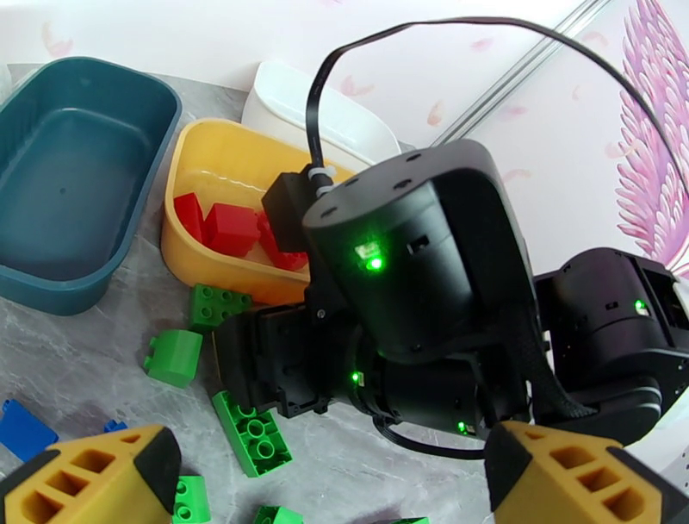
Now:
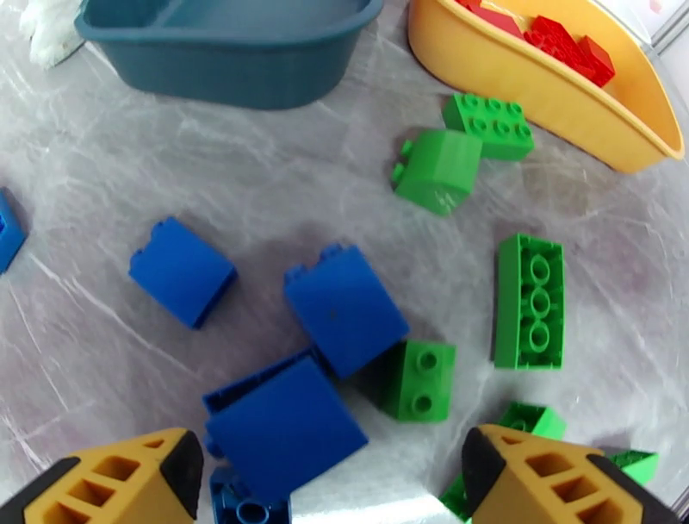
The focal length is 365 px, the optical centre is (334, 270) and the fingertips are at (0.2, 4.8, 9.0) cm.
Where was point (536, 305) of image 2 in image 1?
[254, 431]
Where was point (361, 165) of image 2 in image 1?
[123, 355]
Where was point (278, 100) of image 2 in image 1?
[66, 312]
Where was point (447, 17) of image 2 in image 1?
[178, 240]
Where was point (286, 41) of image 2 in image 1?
[68, 289]
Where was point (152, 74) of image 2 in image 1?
out of view
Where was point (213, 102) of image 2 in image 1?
[25, 305]
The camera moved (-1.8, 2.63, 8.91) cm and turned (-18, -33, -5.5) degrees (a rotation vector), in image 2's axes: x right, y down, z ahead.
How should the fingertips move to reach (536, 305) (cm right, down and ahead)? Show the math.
In image 1: (254, 431)
Lens distortion: too large to triangulate
Estimated depth ≈ 15.6 cm
Right of the camera ≈ 9.9 cm
Down from the camera ≈ 1.7 cm
Offset = (right, down, depth) - fingertips = (9.9, 1.7, 15.6) - (0.2, 4.8, 9.0) = (9.7, -3.1, 6.6) cm
If I closed now, would that point be between the fingertips? no
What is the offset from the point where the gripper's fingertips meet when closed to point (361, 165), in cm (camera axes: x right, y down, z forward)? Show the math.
In image 1: (123, 355)
Lens distortion: too large to triangulate
Estimated depth ≈ 17.6 cm
Right of the camera ≈ 1.3 cm
Down from the camera ≈ -5.3 cm
Offset = (right, down, depth) - fingertips = (1.3, -5.3, 17.6) - (0.2, 4.8, 9.0) = (1.1, -10.1, 8.6) cm
If I closed now, would that point be between the fingertips? no
